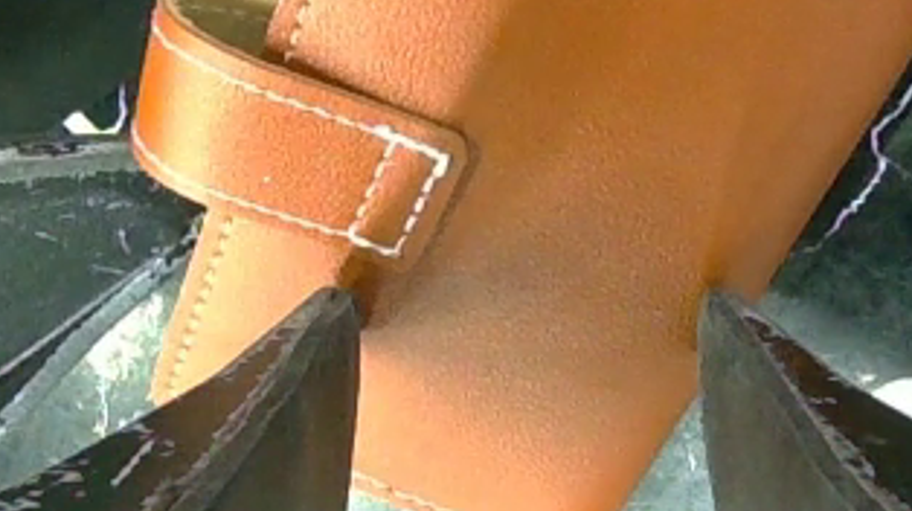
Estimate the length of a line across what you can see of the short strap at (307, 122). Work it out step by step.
Real size ≈ 3.9 cm
Edges: (144, 74), (462, 168)
Size in the image = sqrt((462 - 144)^2 + (168 - 74)^2) = 332 px
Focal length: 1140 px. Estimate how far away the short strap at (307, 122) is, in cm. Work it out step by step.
Depth = focal length * real size / size in the image = 1140 * 3.9 / 332 = 13.4 cm
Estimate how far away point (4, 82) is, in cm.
18.3
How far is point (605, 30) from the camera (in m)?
0.130
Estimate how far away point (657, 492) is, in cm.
17.8
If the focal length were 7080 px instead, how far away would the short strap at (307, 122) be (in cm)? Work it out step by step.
Depth = focal length * real size / size in the image = 7080 * 3.9 / 332 = 83.2 cm
